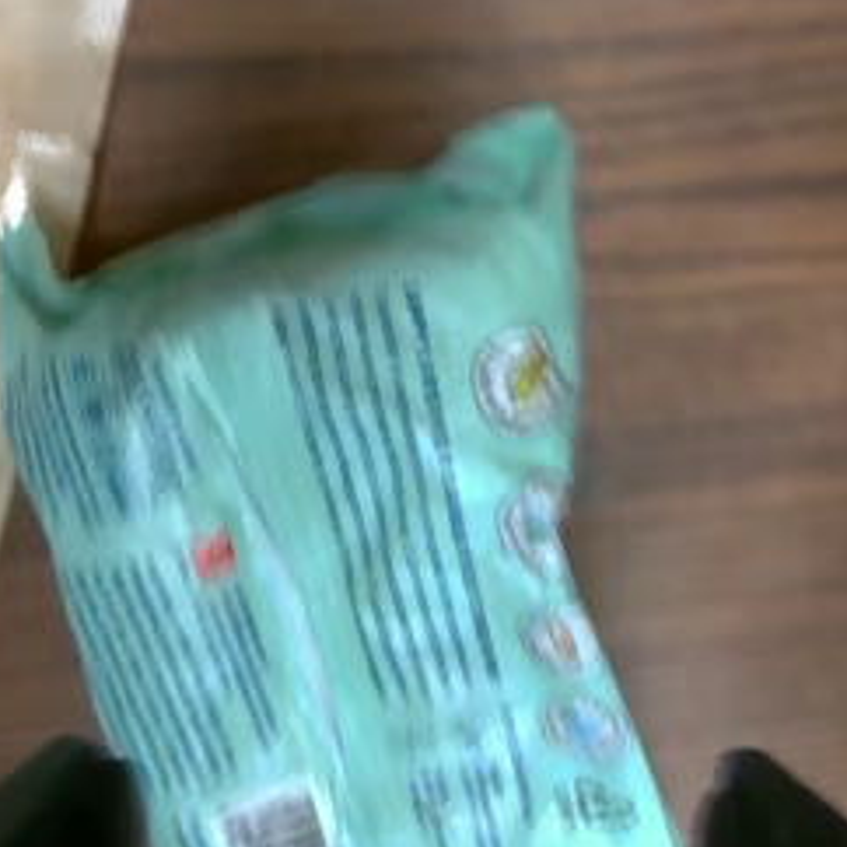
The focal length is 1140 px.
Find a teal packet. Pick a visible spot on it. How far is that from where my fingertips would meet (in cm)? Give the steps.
Where the fingertips would meet: pixel (400, 802), depth: about 9.5 cm
Teal packet: pixel (292, 390), depth: about 13.4 cm
Ahead = object depth - fingertip depth = 13.4 - 9.5 = 3.9 cm
Right of the fingertips: about -1.3 cm
Down from the fingertips: about -3.5 cm
Distance = sqrt(ahead^2 + right^2 + down^2) = sqrt(3.9^2 + (-1.3)^2 + (-3.5)^2) = 5.4 cm
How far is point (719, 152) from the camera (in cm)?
16.0
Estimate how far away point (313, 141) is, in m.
0.156
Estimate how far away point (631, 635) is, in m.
0.180
